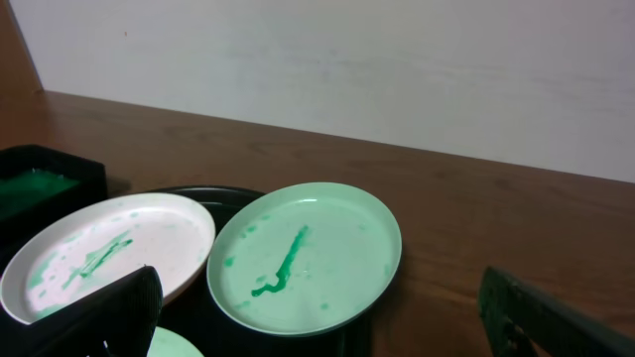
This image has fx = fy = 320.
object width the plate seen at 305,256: 7 in
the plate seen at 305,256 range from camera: 13 in
